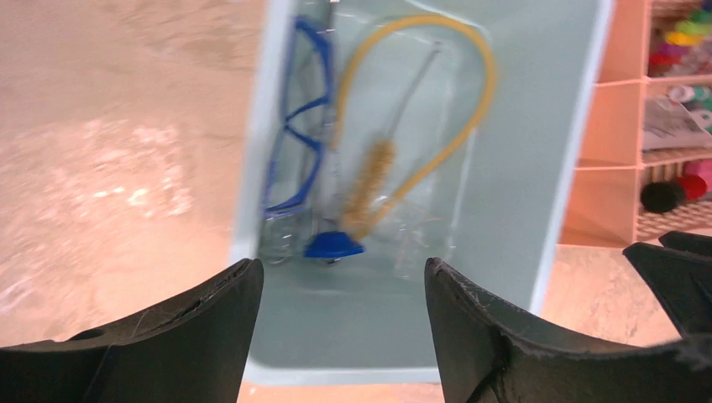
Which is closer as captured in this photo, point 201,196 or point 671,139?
point 201,196

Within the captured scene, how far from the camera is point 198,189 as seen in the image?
30.6 centimetres

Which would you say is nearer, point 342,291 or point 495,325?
point 495,325

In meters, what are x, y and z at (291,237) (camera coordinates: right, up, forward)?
(-0.065, -0.030, 0.335)

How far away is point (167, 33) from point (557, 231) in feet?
1.078

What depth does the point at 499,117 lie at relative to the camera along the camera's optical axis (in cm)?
30.7

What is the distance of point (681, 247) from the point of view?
261 millimetres

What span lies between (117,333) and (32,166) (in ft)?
0.930

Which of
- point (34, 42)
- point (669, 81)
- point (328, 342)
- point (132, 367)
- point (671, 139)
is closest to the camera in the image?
point (132, 367)

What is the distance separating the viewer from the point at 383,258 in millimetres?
370

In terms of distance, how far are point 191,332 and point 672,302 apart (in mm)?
269

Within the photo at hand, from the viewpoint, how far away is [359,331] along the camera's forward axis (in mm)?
250

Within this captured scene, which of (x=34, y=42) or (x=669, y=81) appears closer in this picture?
(x=34, y=42)

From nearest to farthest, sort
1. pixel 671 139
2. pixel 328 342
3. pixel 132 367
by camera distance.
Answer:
1. pixel 132 367
2. pixel 328 342
3. pixel 671 139

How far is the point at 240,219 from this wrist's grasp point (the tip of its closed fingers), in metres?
0.065

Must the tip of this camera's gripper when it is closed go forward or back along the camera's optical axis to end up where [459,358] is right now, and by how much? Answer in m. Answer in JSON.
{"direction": "back", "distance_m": 0.049}

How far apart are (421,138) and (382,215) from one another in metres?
0.087

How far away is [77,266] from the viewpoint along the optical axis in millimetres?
285

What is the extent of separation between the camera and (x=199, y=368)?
0.089m

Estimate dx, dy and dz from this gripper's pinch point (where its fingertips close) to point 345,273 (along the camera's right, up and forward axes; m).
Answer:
(-0.008, -0.041, 0.201)

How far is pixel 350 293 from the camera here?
31.2 cm

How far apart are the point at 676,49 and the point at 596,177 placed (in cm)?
17.1

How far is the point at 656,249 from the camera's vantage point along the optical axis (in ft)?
0.740

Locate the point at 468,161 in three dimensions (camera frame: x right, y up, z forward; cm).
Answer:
(10.0, 4.1, 34.0)

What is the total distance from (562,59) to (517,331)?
246 mm

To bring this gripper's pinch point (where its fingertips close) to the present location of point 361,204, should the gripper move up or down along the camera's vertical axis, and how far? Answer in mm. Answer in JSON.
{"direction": "up", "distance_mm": 25}

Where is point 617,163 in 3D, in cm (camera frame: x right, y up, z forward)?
(26.0, 4.2, 36.3)
